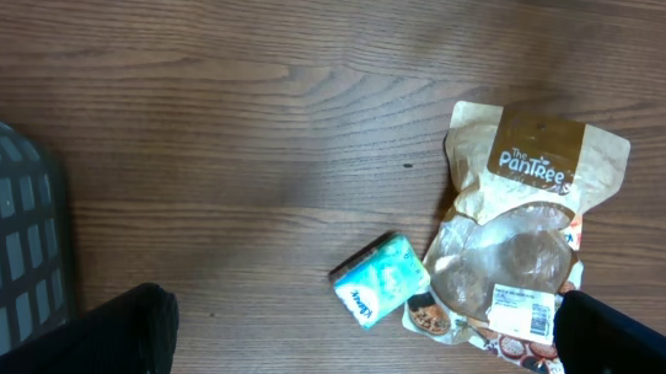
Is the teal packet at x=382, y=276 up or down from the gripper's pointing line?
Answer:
down
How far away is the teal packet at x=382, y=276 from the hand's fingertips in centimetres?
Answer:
25.5
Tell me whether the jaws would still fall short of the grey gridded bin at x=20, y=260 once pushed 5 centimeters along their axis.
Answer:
yes
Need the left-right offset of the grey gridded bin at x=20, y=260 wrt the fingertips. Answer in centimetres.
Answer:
left: 20.2
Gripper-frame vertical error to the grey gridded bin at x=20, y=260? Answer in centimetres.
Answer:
down: 7.9
